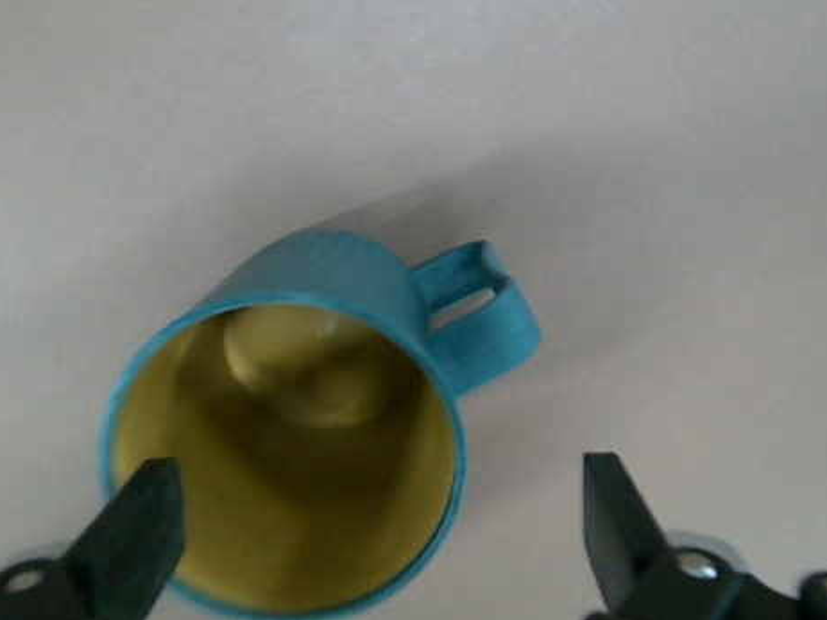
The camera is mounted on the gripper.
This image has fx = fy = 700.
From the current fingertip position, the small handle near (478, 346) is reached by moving 1.0 inches to the right, 0.6 inches up and 1.9 inches forward.
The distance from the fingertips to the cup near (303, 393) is 3.3 inches.
